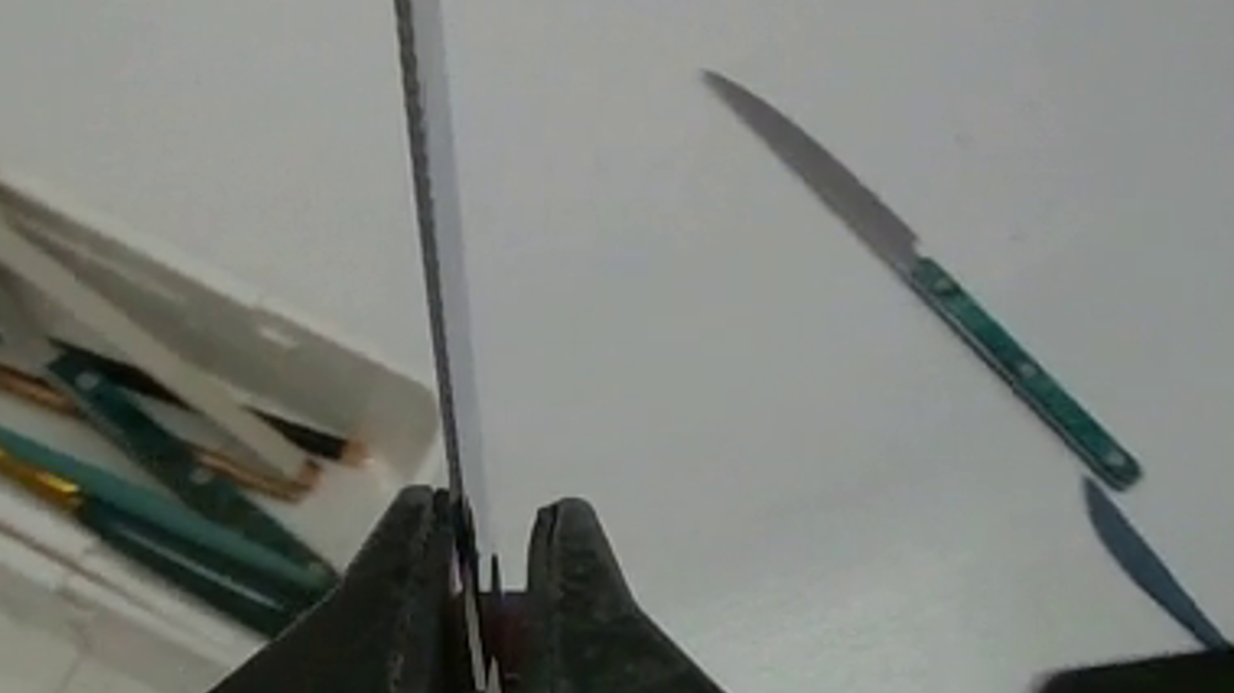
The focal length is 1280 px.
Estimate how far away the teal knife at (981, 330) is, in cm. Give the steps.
True size ≈ 22.6 cm
Edges: (730, 79), (1135, 484)
Apparent size = sqrt((1135 - 730)^2 + (484 - 79)^2) = 573 px
Distance = focal length * true size / apparent size = 1280 * 22.6 / 573 = 50.5 cm
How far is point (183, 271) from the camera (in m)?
0.38
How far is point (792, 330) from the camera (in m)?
0.48
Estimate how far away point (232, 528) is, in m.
0.39
